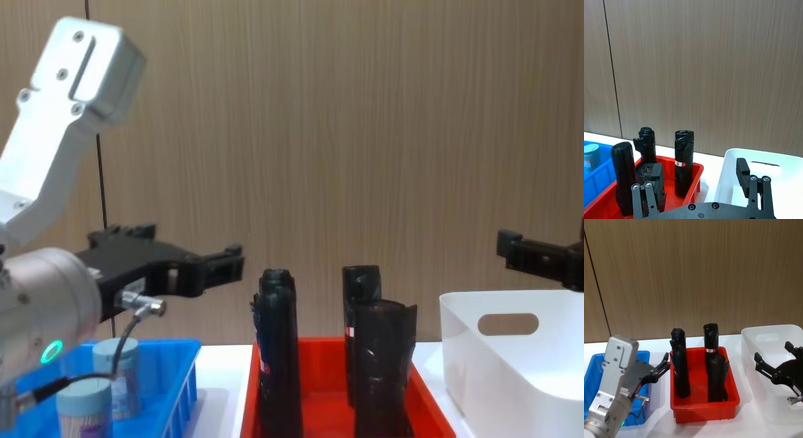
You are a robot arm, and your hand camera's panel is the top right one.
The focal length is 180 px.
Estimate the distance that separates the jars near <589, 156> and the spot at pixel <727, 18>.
21.2 inches.
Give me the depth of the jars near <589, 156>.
19.6 inches.
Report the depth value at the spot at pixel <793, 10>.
17.2 inches.
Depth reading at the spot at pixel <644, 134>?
17.5 inches.
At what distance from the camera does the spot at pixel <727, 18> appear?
19.4 inches.
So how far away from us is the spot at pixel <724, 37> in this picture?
20.1 inches.
